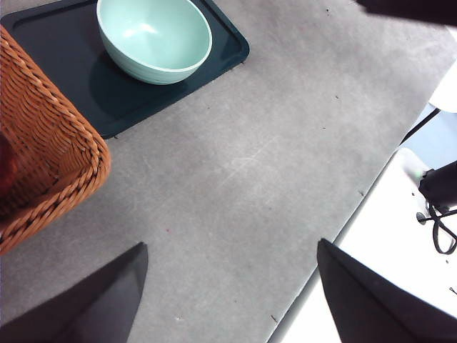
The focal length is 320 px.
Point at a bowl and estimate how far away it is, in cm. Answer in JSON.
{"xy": [159, 39], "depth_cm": 39.9}
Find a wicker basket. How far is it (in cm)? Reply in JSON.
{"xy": [64, 163], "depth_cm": 27.8}
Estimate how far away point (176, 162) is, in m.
0.355
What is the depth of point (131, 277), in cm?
10.5
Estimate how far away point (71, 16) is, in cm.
36.6
